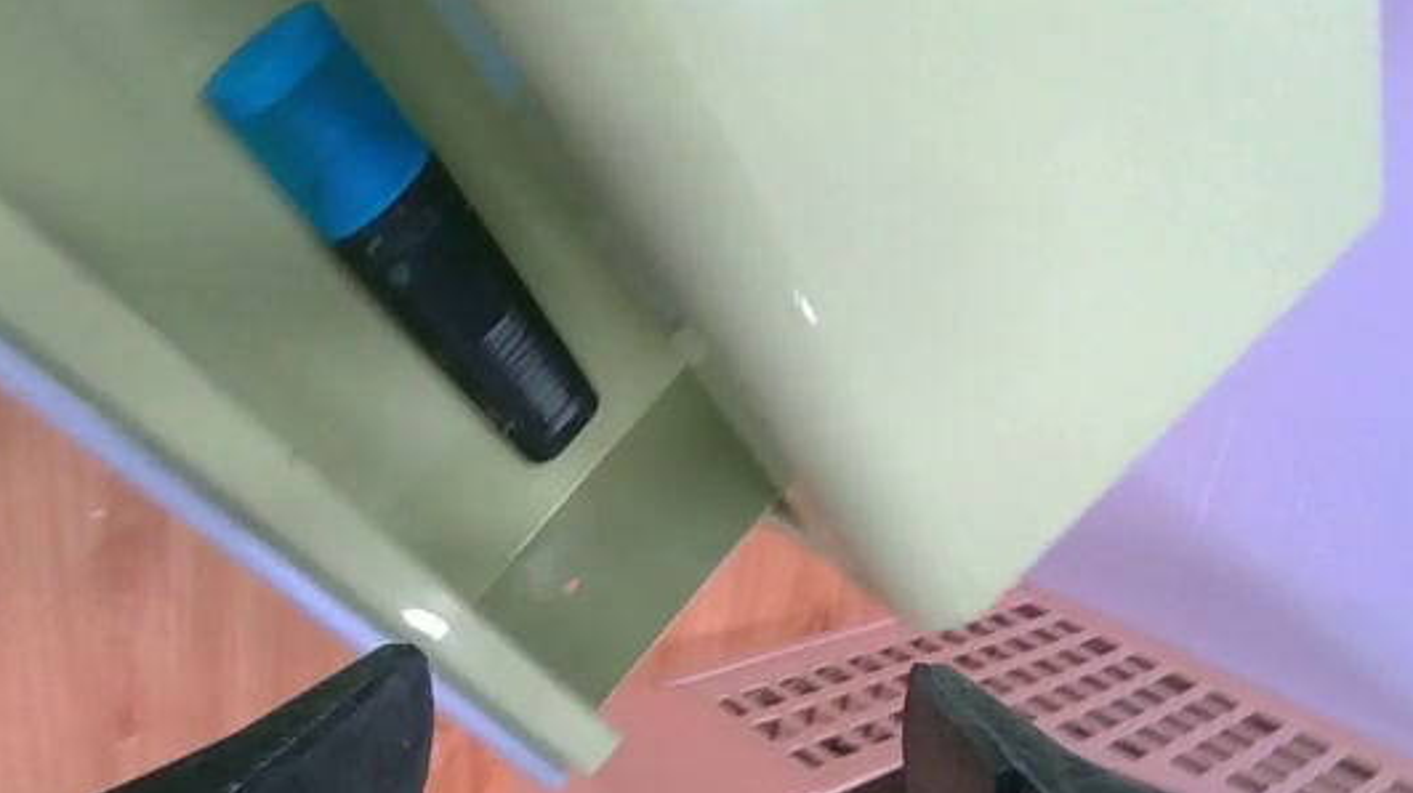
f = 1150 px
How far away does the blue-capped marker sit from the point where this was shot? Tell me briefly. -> 194mm from the camera.
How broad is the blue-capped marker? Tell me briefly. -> Around 26mm across.
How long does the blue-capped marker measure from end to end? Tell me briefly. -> Around 103mm, longest side.
